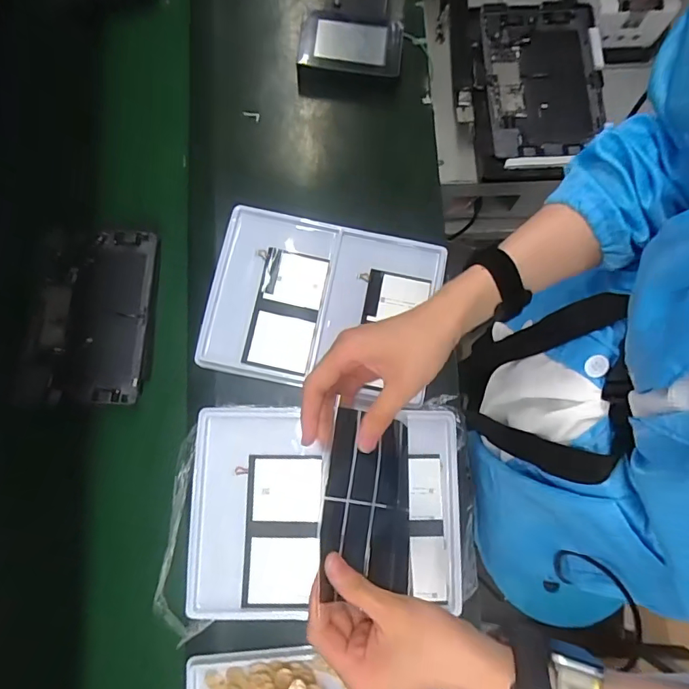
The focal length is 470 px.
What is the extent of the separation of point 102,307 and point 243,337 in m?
0.218

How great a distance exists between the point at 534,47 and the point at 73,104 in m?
0.769

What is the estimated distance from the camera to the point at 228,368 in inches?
26.20

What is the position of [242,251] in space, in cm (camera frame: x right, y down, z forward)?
(-15.0, -13.6, 69.6)

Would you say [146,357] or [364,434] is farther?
[146,357]

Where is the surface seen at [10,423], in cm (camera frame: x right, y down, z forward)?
(-48.5, 11.5, 68.3)

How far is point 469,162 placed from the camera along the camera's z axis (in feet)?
2.602

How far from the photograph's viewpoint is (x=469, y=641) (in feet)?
1.035

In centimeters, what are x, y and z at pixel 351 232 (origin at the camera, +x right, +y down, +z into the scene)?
(1.1, -16.9, 71.8)

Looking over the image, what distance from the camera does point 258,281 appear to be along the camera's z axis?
69.7 centimetres

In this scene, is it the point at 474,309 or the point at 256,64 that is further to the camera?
the point at 256,64

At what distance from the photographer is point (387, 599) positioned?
33.1 centimetres

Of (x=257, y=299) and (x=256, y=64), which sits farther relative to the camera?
(x=256, y=64)

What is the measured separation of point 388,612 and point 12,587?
55.9 centimetres

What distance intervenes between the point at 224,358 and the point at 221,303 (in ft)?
0.264

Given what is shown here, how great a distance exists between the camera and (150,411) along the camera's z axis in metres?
0.732

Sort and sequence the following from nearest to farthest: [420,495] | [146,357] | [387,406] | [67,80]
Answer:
[387,406]
[420,495]
[146,357]
[67,80]

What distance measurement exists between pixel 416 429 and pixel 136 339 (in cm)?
41.5

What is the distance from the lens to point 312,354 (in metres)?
0.690

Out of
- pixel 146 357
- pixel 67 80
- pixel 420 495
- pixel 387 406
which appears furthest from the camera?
pixel 67 80

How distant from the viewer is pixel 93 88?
2.694 ft

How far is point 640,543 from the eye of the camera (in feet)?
1.223

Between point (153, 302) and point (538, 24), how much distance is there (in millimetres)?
746
